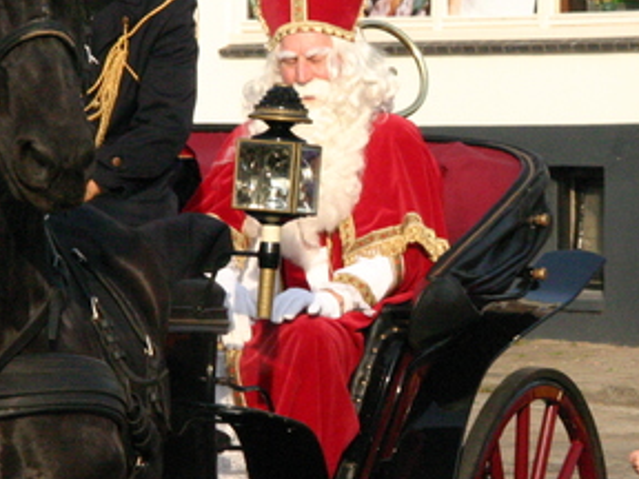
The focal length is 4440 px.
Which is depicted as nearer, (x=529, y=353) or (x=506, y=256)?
(x=506, y=256)

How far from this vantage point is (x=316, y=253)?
13.1 metres

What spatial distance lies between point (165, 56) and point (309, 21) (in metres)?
1.67

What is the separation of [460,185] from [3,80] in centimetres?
622

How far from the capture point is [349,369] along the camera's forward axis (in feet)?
38.8

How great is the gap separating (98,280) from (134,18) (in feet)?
7.65

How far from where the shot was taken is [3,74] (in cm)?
768

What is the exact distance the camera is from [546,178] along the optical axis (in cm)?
1328

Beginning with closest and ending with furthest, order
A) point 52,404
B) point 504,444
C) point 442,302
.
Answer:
point 52,404 → point 442,302 → point 504,444

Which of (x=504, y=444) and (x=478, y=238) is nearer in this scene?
(x=478, y=238)

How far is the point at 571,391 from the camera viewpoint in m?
13.0

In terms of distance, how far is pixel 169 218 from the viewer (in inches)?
419

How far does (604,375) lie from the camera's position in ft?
86.6

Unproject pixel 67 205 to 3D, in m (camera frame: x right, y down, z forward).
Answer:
(-0.43, -0.06, 7.61)

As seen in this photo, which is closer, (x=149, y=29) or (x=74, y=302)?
(x=74, y=302)

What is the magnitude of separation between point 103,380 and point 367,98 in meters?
4.85

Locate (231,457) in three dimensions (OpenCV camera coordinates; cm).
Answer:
(-25, 63, 1274)

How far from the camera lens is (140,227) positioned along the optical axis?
411 inches

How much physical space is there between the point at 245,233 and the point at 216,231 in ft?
7.97

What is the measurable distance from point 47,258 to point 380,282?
3.87 metres

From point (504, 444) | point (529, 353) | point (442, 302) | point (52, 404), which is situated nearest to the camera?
point (52, 404)

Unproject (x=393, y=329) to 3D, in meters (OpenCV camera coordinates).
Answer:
(0.20, 0.24, 11.99)

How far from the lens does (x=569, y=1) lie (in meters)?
29.9
